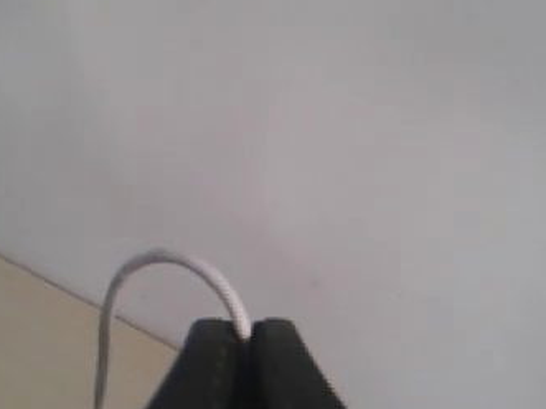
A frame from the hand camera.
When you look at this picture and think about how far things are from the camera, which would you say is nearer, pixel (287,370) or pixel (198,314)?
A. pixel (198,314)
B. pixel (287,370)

B

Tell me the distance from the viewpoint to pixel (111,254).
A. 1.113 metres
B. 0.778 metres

B

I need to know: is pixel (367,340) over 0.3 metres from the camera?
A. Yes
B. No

A

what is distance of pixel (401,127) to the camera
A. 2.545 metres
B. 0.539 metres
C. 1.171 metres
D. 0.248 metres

B

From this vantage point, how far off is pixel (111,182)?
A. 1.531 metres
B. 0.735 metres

B

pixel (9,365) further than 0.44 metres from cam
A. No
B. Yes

B

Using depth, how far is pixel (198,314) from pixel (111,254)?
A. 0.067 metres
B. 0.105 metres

B

